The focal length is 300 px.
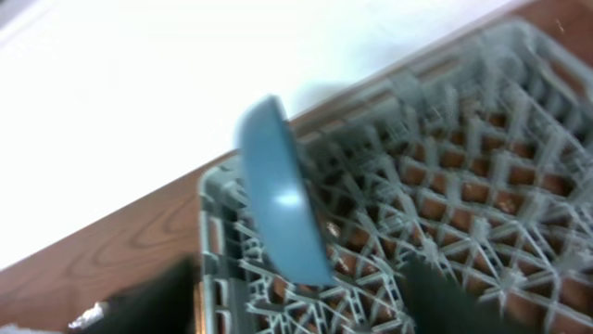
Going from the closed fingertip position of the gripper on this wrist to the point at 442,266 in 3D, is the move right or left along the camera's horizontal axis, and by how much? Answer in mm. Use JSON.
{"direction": "right", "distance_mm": 176}

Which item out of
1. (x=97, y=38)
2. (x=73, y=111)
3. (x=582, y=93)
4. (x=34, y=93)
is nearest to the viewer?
(x=582, y=93)

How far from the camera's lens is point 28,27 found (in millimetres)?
360

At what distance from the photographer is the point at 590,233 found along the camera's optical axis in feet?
1.003

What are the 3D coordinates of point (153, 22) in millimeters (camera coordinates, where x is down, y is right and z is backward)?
(-182, -179, -381)

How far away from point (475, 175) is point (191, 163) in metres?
0.502

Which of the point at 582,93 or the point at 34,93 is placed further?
the point at 34,93

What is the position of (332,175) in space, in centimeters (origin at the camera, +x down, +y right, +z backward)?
(1.6, 6.0, -47.2)

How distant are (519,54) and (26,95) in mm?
669

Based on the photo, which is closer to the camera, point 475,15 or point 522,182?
point 522,182

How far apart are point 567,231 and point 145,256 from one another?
65.9 centimetres

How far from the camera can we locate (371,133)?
0.455 m

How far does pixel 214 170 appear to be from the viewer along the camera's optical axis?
0.471 m

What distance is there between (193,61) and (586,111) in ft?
1.601

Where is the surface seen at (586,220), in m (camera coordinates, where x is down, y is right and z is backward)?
(0.057, 0.304, -0.311)

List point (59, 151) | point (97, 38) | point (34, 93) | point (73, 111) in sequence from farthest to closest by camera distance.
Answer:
1. point (59, 151)
2. point (73, 111)
3. point (34, 93)
4. point (97, 38)

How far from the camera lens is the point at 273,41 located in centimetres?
43.3

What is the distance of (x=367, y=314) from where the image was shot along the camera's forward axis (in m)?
0.364

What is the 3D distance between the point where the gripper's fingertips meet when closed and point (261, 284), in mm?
378

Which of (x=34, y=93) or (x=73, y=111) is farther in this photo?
(x=73, y=111)

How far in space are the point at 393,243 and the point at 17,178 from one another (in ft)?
2.183

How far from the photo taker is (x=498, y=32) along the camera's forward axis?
14.58 inches

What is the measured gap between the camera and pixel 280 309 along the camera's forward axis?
0.401 metres

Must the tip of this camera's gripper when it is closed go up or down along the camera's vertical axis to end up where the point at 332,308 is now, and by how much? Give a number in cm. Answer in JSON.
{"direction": "down", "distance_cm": 14.6}

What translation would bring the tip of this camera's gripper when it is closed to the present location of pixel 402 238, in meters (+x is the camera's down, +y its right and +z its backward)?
(0.059, 0.140, -0.290)

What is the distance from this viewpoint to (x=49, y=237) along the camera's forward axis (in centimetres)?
72.8

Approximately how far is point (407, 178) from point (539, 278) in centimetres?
17.8
